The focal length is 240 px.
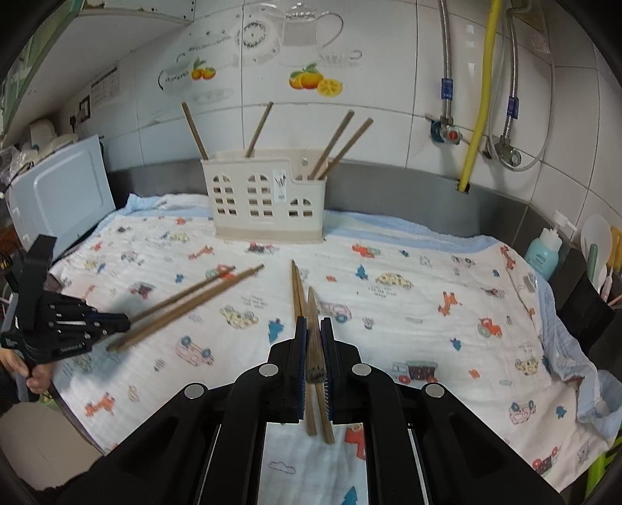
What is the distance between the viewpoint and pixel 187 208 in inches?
19.36

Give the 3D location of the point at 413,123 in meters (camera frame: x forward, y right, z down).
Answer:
(0.355, 0.189, -0.259)

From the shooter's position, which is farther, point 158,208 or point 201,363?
point 158,208

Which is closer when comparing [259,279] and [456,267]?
[259,279]

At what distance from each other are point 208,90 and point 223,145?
136 mm

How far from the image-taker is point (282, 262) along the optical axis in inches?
13.84

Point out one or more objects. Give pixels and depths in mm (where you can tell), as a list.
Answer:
- blue soap bottle [544, 252]
- white appliance [58, 190]
- cream utensil holder [264, 202]: 352 mm

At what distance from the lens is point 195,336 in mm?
242

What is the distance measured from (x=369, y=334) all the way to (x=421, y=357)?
65mm

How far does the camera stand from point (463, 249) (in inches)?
15.24

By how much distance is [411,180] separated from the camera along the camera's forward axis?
402 mm

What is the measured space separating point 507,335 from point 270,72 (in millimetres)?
586

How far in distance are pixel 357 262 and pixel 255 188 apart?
187mm

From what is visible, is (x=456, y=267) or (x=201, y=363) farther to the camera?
(x=456, y=267)

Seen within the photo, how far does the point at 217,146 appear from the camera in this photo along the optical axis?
1.489 ft

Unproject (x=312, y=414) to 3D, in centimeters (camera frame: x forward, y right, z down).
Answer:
(18.1, 0.2, 13.2)

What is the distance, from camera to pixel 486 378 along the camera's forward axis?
0.19m

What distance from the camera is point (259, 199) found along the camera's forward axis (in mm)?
348
